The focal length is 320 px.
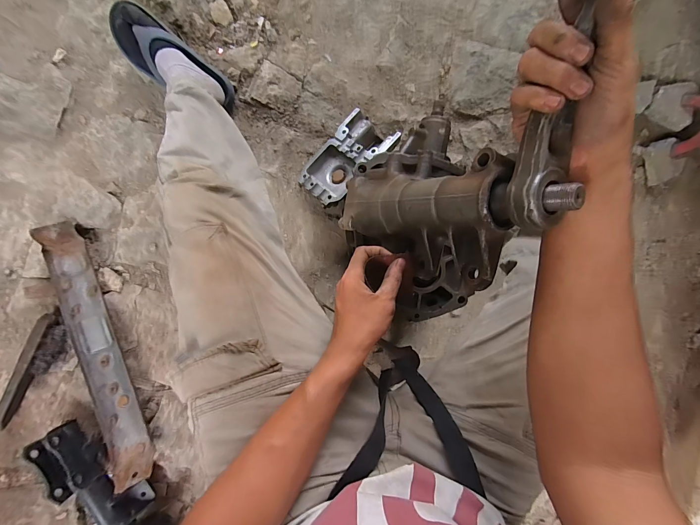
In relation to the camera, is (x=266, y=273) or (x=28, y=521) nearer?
(x=266, y=273)

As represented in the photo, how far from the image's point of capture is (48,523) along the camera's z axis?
0.65 m

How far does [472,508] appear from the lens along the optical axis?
1.000 ft

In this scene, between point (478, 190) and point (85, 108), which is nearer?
point (478, 190)

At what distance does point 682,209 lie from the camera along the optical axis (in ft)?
2.77

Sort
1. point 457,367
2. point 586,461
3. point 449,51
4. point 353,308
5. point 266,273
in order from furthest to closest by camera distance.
1. point 449,51
2. point 457,367
3. point 266,273
4. point 353,308
5. point 586,461

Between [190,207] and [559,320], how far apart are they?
393 millimetres

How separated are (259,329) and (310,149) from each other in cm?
51.2

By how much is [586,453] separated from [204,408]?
337mm

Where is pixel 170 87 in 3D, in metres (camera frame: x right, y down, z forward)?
(-0.329, -0.321, 0.578)

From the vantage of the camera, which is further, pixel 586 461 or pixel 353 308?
pixel 353 308

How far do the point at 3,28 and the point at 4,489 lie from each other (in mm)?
938

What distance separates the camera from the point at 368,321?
12.78 inches

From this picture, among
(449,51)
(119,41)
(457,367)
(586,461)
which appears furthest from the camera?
(449,51)

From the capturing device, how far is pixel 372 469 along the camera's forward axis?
0.31 m

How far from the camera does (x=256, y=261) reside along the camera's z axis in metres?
0.39

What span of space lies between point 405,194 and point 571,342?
20.3cm

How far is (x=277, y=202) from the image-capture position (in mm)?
721

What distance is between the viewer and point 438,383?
1.418ft

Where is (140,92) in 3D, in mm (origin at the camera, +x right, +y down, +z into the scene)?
(-454, -369, 684)

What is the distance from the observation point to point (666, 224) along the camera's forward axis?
2.790 feet

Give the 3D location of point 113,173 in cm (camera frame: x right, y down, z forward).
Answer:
(-50.8, -19.2, 67.7)

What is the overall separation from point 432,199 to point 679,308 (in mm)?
1030
